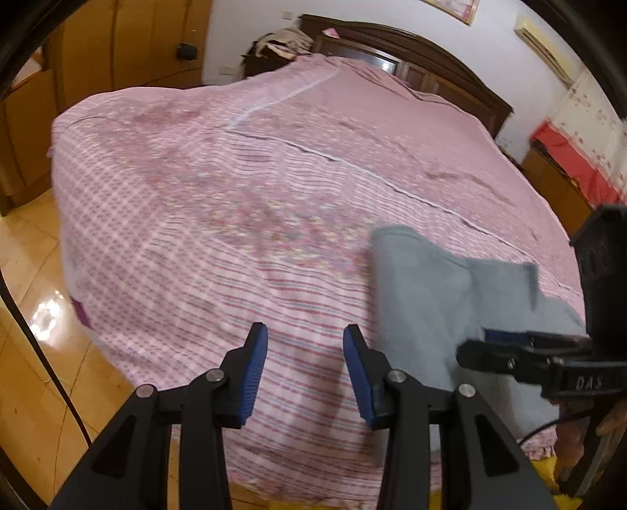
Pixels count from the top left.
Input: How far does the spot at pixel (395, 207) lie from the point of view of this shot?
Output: 9.5 inches
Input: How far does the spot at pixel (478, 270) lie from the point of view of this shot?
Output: 8.0 inches
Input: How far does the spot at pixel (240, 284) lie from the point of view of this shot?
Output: 6.6 inches
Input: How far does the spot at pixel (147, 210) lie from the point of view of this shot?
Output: 6.3 inches
